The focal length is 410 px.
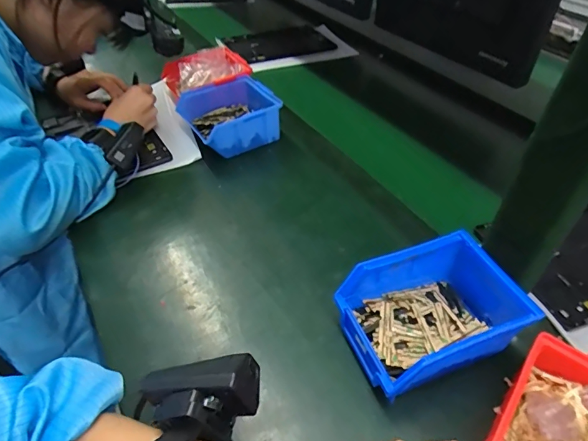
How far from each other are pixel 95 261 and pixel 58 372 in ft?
0.810

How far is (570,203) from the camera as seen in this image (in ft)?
1.031

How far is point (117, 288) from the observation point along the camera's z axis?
46.0 centimetres

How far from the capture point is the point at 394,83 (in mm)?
1059

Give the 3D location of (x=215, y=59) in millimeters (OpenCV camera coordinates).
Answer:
(-137, -280, 717)

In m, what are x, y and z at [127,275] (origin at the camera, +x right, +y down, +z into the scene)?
(-0.193, 0.063, 0.474)

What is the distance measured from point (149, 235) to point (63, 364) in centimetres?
26.3

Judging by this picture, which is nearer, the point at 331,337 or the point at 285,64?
the point at 331,337

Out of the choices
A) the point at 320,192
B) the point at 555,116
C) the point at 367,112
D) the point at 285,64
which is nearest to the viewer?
the point at 555,116

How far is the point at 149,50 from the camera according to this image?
67.2 cm

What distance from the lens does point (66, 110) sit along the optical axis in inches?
28.81

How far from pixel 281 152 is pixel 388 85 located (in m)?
0.550

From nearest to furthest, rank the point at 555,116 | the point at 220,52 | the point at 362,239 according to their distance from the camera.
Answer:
the point at 555,116 → the point at 362,239 → the point at 220,52

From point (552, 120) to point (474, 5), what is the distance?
0.501 m

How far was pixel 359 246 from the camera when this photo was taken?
0.499 metres

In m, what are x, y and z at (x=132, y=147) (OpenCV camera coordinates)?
(-0.223, -0.101, 0.565)

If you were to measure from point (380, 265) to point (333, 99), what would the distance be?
29.04 inches

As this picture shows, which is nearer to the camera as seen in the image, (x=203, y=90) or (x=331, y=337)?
(x=331, y=337)

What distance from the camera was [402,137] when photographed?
1202 mm

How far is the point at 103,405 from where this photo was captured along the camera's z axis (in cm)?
26.4

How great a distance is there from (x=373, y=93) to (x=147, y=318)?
850 millimetres

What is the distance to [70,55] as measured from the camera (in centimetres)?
60.9

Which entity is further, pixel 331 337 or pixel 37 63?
pixel 37 63
